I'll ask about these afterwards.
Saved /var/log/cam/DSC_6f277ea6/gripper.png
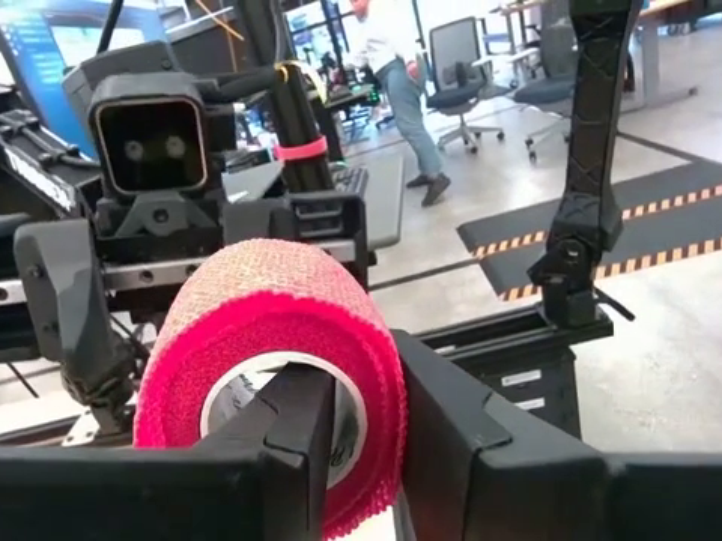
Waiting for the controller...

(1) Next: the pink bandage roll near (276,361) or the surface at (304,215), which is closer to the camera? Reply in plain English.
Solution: Should be the pink bandage roll near (276,361).
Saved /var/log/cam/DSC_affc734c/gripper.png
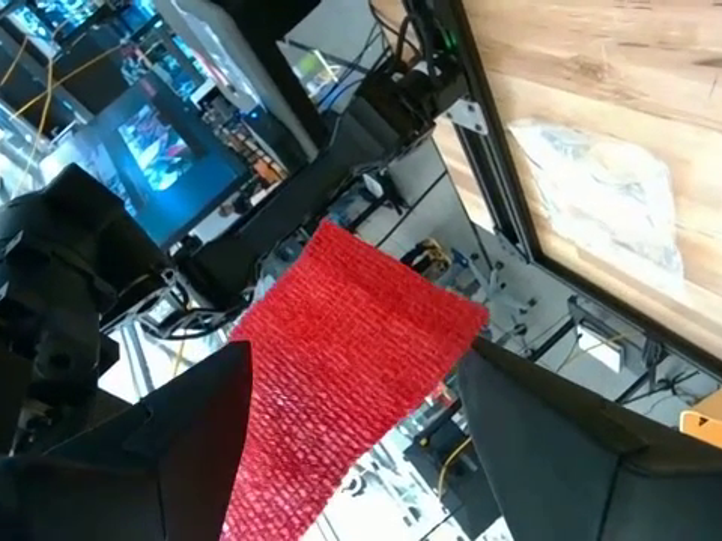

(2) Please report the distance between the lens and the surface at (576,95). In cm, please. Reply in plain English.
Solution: I'd estimate 47.5cm.
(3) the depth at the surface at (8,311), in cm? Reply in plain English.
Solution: About 15.9cm.
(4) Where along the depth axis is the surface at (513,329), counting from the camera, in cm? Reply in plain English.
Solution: Close to 437.5cm.
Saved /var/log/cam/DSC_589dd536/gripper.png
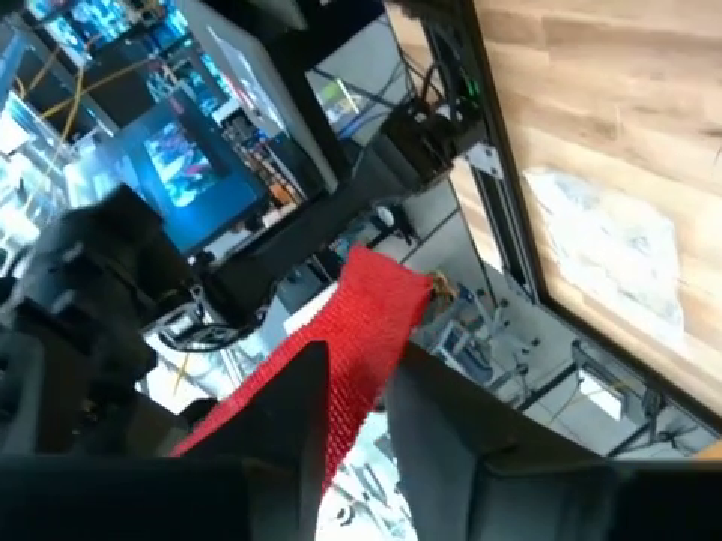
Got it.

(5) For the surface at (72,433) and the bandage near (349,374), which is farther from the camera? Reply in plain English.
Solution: The surface at (72,433) is deeper.
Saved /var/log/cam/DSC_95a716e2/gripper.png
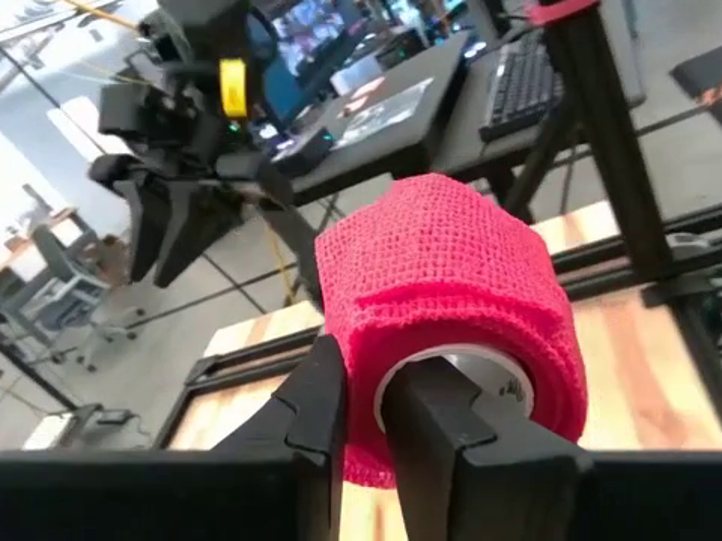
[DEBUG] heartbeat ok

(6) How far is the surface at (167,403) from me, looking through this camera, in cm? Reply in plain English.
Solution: Close to 268.3cm.
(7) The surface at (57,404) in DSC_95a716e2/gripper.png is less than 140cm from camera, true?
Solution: no
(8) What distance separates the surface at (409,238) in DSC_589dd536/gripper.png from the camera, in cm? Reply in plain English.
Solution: Somewhere near 491.5cm.
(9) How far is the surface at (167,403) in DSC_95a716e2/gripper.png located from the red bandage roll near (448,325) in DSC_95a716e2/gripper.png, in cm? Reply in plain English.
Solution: Just about 292.3cm.
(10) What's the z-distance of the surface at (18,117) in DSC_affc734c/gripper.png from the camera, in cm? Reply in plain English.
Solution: It's roughly 412.3cm from the lens.
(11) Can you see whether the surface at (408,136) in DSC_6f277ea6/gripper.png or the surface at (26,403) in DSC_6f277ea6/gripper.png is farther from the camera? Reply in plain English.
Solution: The surface at (408,136) in DSC_6f277ea6/gripper.png lies farther out.
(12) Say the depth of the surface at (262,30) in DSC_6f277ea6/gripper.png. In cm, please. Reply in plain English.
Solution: Looks like 43.8cm.
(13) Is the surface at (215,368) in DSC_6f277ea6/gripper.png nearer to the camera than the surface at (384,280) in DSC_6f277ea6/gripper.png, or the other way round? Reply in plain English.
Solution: The surface at (215,368) in DSC_6f277ea6/gripper.png sits closer.
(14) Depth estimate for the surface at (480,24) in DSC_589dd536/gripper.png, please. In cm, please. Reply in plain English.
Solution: Looks like 50.8cm.
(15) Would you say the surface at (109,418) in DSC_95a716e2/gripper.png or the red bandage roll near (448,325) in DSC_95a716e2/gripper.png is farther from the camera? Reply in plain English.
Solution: the surface at (109,418) in DSC_95a716e2/gripper.png
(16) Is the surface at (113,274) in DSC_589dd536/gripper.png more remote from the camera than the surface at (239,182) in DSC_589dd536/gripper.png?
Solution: no
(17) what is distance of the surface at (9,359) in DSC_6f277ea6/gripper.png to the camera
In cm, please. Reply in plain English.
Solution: Its depth is about 20.0cm.
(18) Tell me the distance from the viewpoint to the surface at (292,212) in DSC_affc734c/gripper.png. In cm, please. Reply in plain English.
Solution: Close to 54.9cm.
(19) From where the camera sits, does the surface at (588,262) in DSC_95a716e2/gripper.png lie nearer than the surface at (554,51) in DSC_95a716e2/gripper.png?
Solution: no
